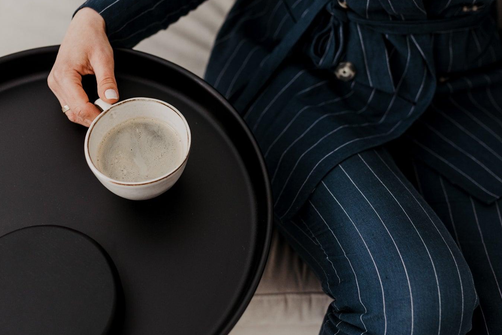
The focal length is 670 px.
Question: What is the depth value of the ceramic mug at (127, 114) in centimetres?
Answer: about 59.6 centimeters

Question: Determine whether the ceramic mug at (127, 114) is narrower than 22 centimeters.
Answer: yes

Question: i need the depth for the fabric belt tie
Give it in centimetres.
Answer: about 74.2 centimeters

